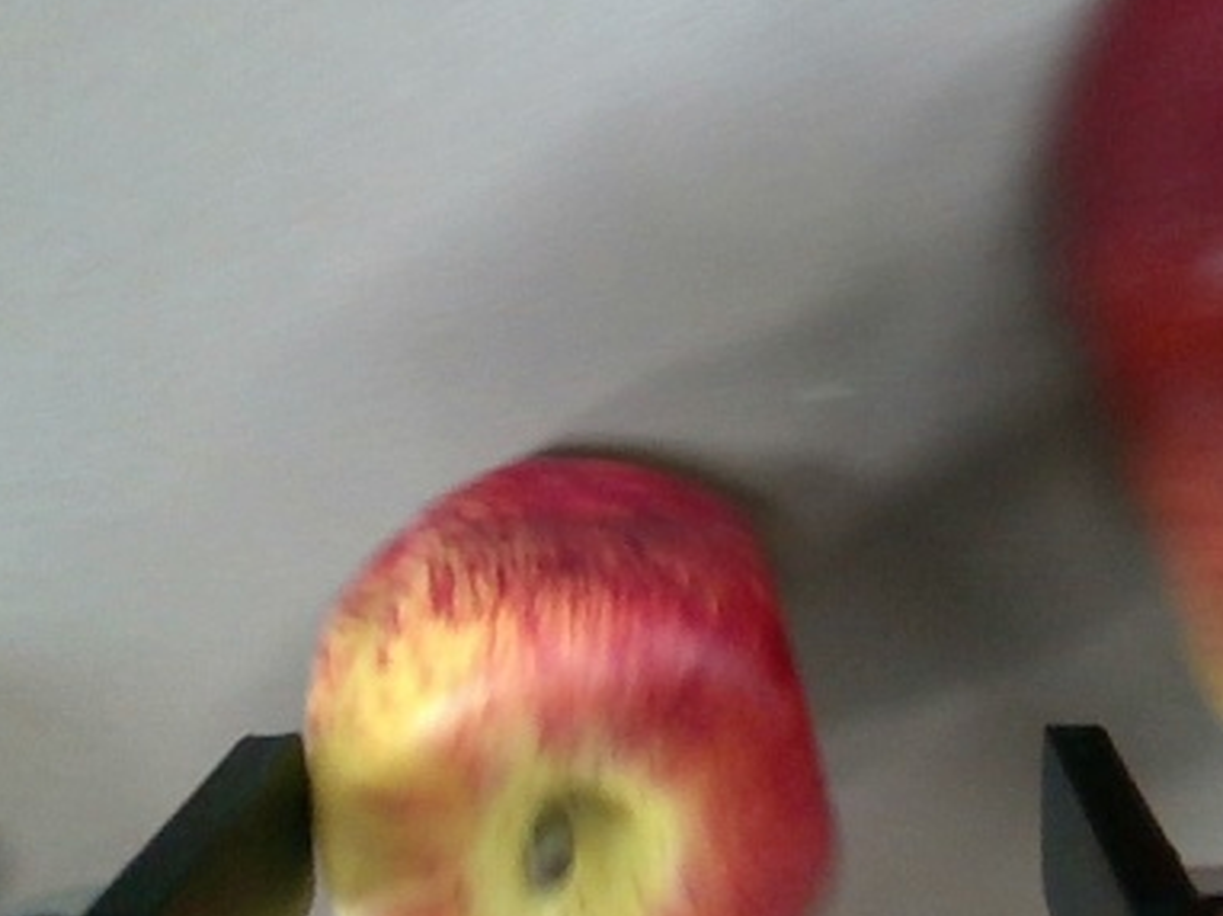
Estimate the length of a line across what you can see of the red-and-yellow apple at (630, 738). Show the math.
Actual span ≈ 6.3 cm
Opposite edges: (314, 818), (801, 696)
Span in pixels = sqrt((801 - 314)^2 + (818 - 696)^2) = 502 px
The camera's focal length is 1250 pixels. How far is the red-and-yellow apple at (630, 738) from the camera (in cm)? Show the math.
Depth = focal length * actual span / span in pixels = 1250 * 6.3 / 502 = 15.7 cm
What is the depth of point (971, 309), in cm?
19.1
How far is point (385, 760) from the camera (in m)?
0.148
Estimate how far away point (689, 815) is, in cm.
15.0
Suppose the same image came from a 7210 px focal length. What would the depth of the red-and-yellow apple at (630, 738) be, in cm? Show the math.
Depth = focal length * actual span / span in pixels = 7210 * 6.3 / 502 = 90.5 cm
